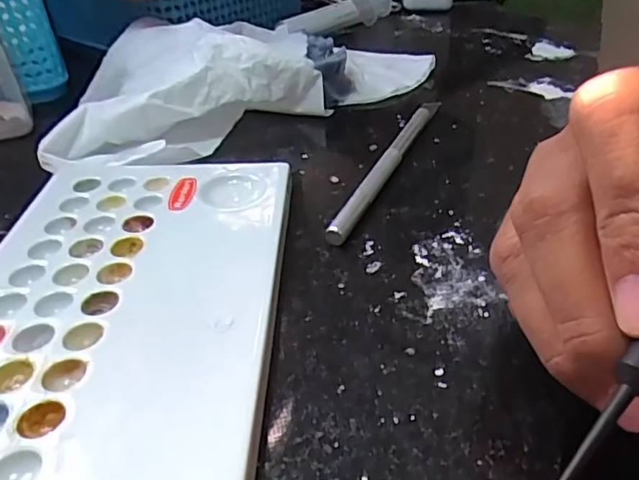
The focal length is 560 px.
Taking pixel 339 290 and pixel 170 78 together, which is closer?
pixel 339 290

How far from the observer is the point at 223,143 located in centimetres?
28.3

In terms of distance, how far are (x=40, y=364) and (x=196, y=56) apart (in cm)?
16.8

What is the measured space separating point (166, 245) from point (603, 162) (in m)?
0.14

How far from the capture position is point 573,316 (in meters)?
0.11

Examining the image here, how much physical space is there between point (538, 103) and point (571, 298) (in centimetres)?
22.6

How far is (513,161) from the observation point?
0.26 m

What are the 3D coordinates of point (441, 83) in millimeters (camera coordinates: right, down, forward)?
(73, -93, 332)

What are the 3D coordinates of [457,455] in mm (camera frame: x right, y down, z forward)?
(35, 54, 138)

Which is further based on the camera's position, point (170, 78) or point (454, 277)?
point (170, 78)

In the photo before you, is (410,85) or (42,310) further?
(410,85)

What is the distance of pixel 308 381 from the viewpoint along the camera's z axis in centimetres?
16.1

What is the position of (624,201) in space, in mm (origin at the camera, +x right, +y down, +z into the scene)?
(57, -7, 101)

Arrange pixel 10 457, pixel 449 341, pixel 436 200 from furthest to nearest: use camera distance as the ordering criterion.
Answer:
pixel 436 200, pixel 449 341, pixel 10 457

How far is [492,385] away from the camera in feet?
0.51

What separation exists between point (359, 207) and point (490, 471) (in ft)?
0.36

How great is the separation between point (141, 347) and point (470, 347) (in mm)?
94

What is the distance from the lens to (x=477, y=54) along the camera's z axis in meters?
0.38

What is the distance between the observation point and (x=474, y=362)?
16.2 cm

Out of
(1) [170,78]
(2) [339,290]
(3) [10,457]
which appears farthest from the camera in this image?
(1) [170,78]

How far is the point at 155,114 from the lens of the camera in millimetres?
267

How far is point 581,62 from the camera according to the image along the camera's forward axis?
1.176 feet

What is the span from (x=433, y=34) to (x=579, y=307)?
351mm
